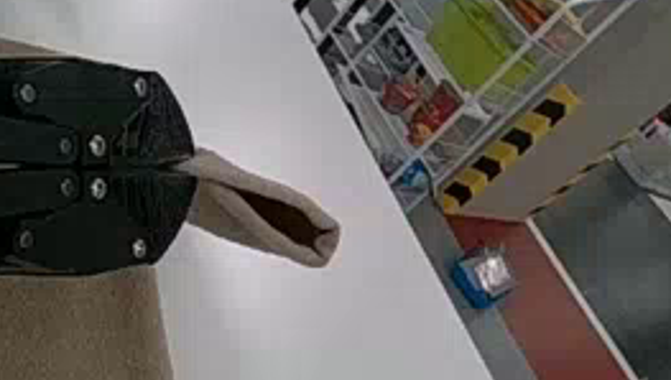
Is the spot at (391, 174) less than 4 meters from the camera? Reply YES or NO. YES
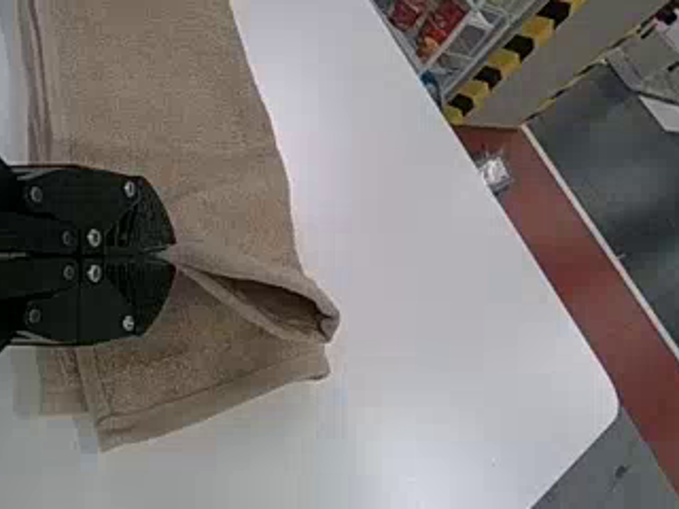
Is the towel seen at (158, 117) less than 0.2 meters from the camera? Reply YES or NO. NO
